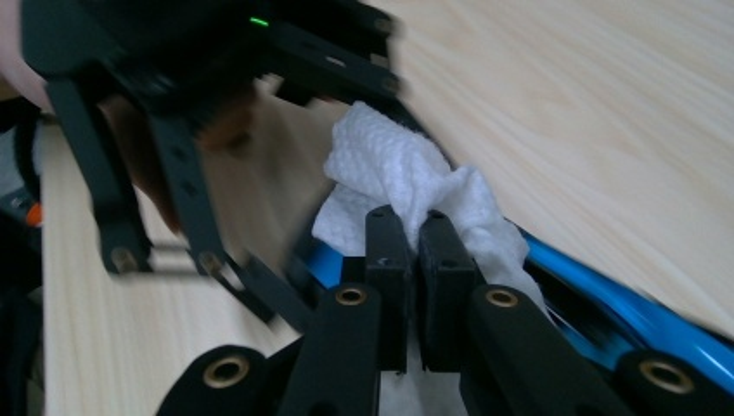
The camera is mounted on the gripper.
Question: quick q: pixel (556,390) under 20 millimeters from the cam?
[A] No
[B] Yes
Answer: A

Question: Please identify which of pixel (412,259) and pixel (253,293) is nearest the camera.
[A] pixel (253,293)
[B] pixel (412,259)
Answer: B

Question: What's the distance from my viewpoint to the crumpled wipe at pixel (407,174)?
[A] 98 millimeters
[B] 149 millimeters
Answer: A

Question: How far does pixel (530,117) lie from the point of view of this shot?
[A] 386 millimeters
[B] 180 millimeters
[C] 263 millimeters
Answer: B

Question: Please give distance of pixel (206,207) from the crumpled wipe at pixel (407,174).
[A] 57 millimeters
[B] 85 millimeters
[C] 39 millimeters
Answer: A

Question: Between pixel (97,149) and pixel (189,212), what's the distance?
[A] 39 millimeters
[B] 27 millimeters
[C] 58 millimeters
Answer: B

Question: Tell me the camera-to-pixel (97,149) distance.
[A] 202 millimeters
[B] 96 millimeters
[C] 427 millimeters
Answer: B

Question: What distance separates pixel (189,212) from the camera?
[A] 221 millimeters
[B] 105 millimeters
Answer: B

